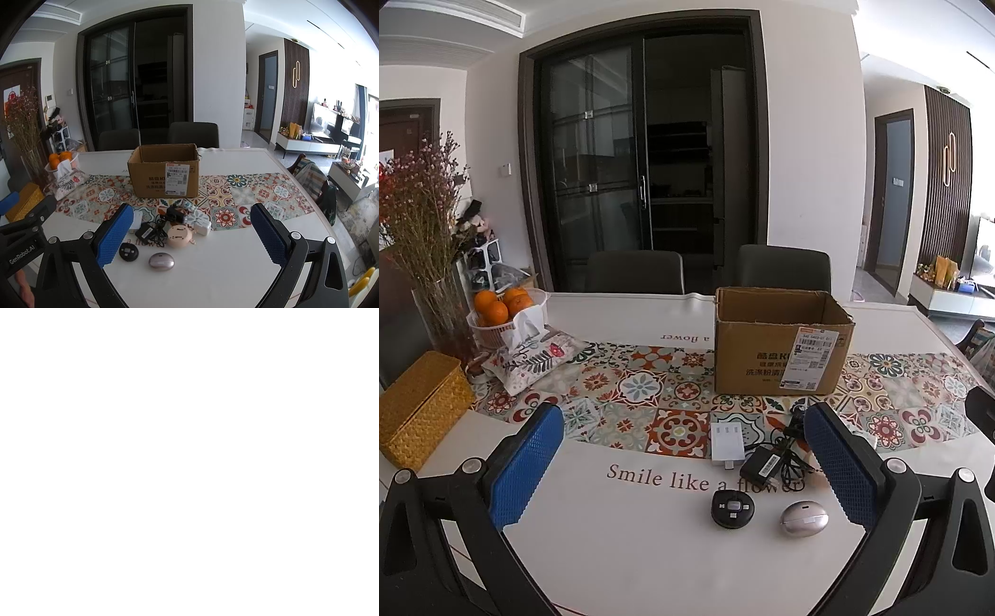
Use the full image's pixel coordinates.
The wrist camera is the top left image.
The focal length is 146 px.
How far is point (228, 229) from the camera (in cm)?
40.2
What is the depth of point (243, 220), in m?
0.429
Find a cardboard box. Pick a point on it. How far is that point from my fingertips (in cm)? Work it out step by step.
Where the fingertips would meet: at (192, 203), depth ≈ 12.9 cm
Cardboard box: at (165, 171), depth ≈ 46.1 cm
Ahead = object depth − fingertip depth = 46.1 − 12.9 = 33.2 cm
Right of the fingertips ≈ -8.4 cm
Down from the fingertips ≈ -0.9 cm
Distance = √(ahead² + right² + down²) = √(33.2² + (-8.4)² + (-0.9)²) = 34.3 cm
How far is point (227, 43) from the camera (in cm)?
118.7
